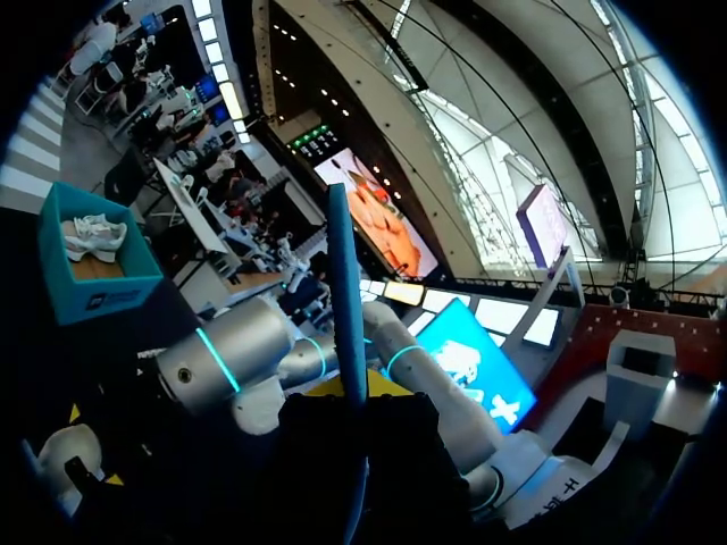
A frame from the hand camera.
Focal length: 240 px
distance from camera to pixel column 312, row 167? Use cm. Roughly 628 cm
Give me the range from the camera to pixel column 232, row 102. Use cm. Roughly 509 cm
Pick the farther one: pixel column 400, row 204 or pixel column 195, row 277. Pixel column 400, row 204
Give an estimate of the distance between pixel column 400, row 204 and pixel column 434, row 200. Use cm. Roughly 102 cm
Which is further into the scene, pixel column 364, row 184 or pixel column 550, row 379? Pixel column 364, row 184
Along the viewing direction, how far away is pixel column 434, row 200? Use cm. Roughly 565 cm
